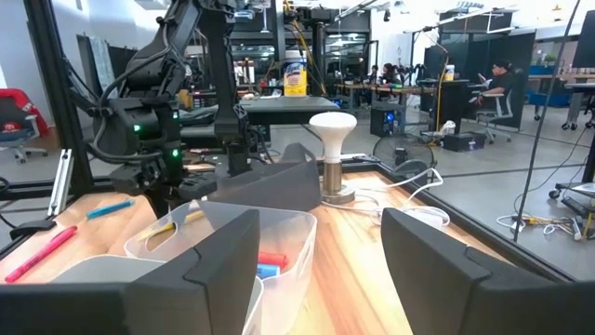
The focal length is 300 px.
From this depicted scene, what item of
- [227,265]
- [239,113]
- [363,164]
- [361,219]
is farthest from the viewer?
[363,164]

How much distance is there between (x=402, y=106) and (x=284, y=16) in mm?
4244

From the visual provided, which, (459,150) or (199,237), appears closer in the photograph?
(199,237)

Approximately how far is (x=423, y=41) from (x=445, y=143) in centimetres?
192.1

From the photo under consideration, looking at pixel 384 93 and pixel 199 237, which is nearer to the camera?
pixel 199 237

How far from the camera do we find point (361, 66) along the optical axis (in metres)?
5.262

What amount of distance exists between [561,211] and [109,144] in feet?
10.412

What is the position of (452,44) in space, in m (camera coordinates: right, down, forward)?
(2.508, -1.989, 4.722)

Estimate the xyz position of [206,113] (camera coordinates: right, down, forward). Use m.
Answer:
(-0.359, -0.229, 1.234)

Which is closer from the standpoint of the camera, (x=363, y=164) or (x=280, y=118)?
(x=363, y=164)

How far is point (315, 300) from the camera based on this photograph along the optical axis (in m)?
0.358

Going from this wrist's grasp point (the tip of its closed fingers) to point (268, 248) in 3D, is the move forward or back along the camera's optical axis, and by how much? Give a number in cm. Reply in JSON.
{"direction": "forward", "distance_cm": 32.6}

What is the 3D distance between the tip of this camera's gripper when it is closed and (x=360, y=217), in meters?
0.468

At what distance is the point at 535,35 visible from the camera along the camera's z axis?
448.2 cm

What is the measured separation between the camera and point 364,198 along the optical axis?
0.633 meters

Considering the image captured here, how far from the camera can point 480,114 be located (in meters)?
4.394

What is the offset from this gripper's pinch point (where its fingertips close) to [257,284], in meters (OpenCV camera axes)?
(-0.042, 0.082, 0.154)

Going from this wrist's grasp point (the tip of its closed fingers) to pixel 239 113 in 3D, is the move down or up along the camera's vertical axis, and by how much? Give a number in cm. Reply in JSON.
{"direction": "up", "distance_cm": 15.0}

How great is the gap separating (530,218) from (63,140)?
2.836m

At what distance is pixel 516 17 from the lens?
4.619 meters

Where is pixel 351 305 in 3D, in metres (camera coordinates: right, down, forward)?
(0.067, 0.158, 0.348)

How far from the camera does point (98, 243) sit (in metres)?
0.487

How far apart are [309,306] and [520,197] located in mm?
3084

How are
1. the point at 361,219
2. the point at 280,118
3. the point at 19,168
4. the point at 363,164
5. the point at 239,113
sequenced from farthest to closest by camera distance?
1. the point at 19,168
2. the point at 280,118
3. the point at 363,164
4. the point at 239,113
5. the point at 361,219

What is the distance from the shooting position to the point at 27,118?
445.3 centimetres

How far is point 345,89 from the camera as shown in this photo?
5.470 metres

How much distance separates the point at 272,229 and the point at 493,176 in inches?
138.95
